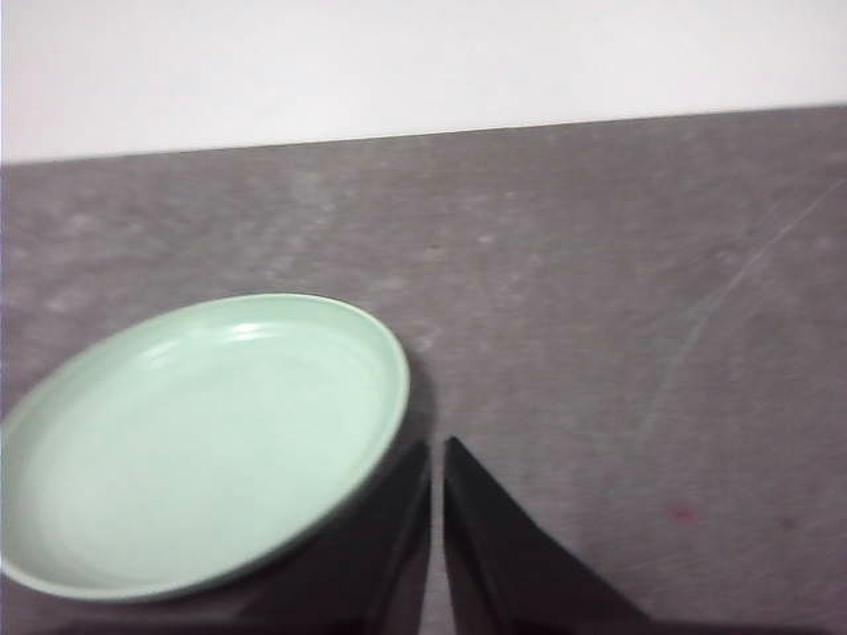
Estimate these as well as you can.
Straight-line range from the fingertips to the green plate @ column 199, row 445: 8.7 inches.
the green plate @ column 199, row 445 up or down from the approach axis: Down.
